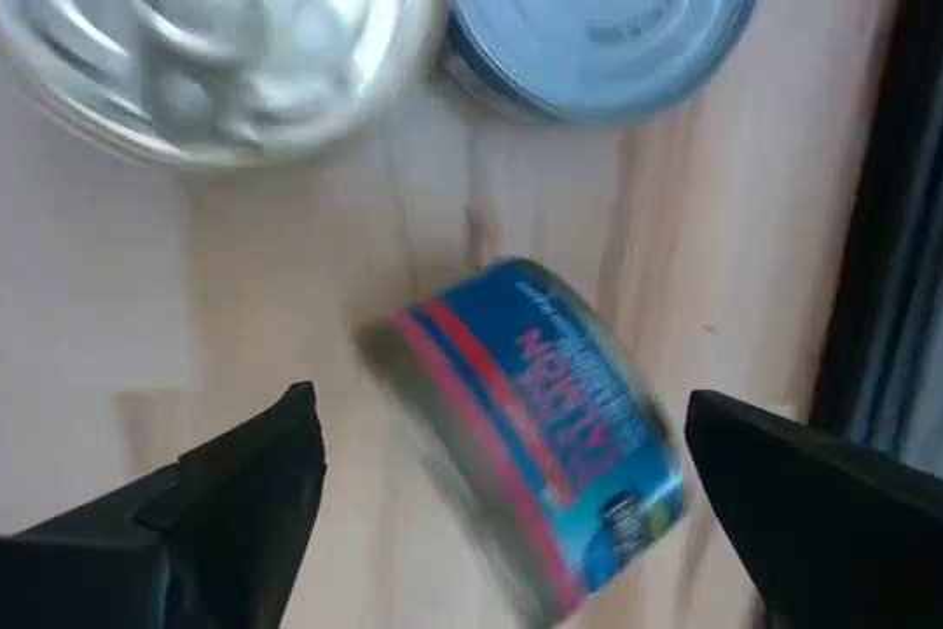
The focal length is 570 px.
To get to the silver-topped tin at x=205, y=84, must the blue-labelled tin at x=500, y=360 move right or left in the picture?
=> left
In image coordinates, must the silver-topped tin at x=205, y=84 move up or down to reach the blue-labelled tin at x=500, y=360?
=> down
